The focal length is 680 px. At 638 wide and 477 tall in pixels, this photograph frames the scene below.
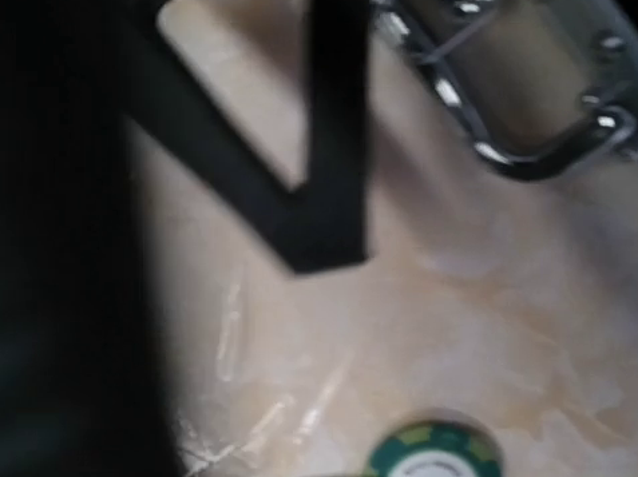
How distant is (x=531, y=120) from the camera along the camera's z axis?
0.566ft

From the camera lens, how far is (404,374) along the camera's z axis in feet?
0.591

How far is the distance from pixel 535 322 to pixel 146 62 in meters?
0.121

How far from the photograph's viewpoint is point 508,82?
0.172 metres

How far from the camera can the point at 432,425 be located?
6.99 inches

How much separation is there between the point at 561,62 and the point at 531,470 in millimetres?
113

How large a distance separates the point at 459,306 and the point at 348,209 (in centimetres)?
7.0

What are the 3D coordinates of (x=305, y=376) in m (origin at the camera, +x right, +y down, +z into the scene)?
(-0.004, 0.037, 0.181)

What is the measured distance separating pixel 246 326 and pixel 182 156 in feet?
0.227

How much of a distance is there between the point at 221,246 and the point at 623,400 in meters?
0.120

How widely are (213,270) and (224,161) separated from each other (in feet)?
0.205

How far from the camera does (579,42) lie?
15.9 centimetres

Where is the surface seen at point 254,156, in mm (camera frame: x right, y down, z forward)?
(-11, -15, 121)

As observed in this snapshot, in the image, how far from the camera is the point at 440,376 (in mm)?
180

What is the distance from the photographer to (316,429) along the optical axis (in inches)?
7.16

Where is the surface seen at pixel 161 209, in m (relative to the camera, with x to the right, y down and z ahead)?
(-0.041, -0.008, 0.177)

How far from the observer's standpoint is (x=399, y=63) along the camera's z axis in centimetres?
17.3

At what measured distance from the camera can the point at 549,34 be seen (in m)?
0.170
